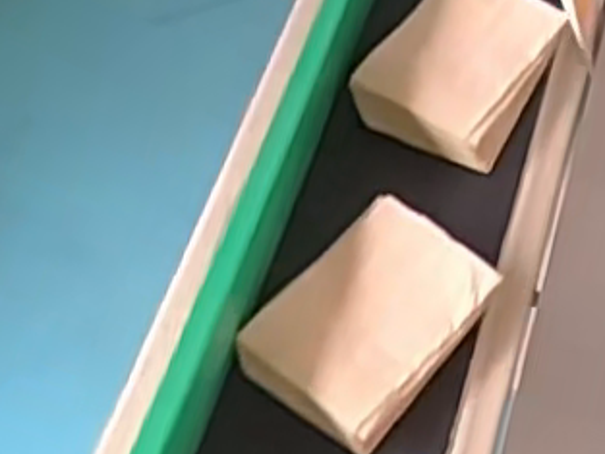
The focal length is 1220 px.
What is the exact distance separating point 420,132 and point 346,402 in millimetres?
157

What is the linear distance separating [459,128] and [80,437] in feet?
6.635

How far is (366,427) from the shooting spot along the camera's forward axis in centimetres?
51.8

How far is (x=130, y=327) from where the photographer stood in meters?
2.542

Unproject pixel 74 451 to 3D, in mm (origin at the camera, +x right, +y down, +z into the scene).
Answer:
(-456, 451, 2487)

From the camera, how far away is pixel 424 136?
0.615 m

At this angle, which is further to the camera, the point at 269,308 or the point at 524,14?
the point at 524,14

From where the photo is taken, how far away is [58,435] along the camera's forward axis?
8.023ft

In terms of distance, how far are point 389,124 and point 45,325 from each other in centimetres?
191.4

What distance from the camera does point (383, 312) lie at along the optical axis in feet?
1.805

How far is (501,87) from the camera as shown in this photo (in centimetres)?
61.6

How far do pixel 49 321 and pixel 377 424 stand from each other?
1998mm

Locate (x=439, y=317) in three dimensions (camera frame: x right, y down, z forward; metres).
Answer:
(0.062, 0.041, 0.546)

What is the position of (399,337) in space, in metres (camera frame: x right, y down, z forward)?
(0.043, 0.049, 0.544)

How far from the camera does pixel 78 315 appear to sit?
2.451m

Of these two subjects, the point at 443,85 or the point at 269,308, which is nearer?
the point at 269,308

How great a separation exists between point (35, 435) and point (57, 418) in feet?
0.186

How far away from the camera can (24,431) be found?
2.401 metres

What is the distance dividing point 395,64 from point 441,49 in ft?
0.093

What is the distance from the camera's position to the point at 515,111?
0.613m
